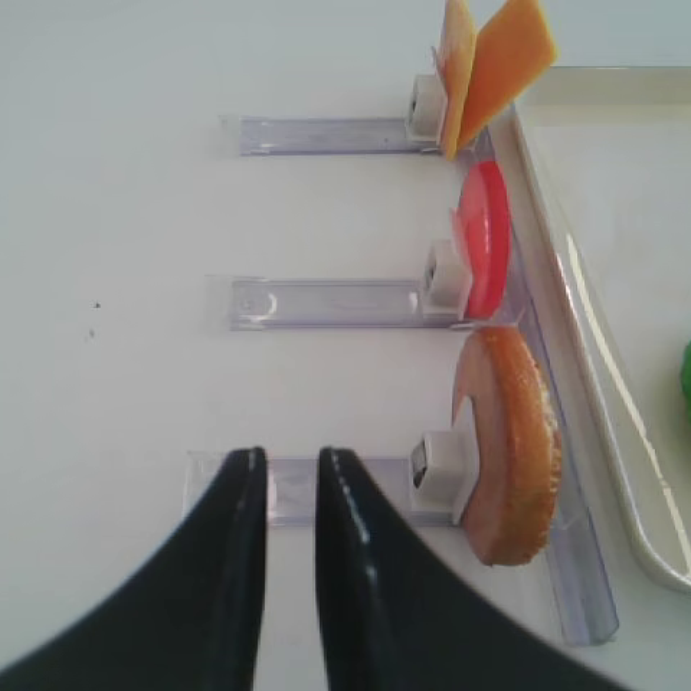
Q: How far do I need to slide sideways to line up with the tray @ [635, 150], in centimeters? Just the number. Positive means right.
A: +21.3
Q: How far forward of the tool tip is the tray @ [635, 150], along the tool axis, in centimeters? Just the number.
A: 33.1
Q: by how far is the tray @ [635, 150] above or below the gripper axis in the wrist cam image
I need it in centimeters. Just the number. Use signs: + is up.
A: +0.5
